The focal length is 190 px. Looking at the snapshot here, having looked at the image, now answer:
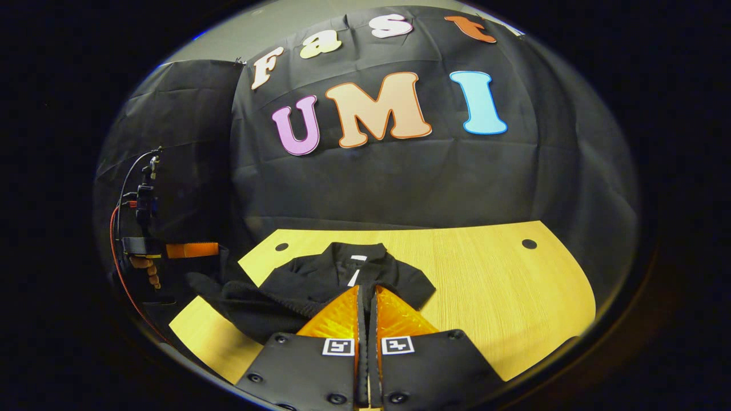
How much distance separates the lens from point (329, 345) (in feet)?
0.214

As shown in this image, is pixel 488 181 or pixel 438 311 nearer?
pixel 438 311

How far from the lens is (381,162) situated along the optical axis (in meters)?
0.691

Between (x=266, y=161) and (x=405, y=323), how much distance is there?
102.8 cm

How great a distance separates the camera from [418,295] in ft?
1.139

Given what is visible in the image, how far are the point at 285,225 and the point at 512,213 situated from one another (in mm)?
1117

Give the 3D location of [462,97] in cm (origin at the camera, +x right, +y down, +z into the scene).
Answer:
(34.9, -49.6, 44.6)

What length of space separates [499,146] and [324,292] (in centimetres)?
75.0

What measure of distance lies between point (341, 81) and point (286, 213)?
0.793 meters

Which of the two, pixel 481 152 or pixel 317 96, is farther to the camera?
pixel 317 96

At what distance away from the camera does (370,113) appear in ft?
1.954

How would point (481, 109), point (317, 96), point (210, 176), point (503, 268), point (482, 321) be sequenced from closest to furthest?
point (482, 321), point (503, 268), point (481, 109), point (317, 96), point (210, 176)

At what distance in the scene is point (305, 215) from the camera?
0.944 metres

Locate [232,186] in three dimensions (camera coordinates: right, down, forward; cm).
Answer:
(-82.3, -26.2, 97.1)

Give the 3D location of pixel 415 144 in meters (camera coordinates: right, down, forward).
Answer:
(0.193, -0.323, 0.610)

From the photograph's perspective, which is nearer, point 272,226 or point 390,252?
point 390,252

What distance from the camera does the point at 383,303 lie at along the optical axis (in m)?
0.113

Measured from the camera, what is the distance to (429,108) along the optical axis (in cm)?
51.8

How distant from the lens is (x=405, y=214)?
2.475 feet

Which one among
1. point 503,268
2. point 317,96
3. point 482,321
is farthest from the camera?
point 317,96

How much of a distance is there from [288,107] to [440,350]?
38.73 inches

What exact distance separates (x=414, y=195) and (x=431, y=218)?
126mm

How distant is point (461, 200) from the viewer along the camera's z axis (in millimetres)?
632
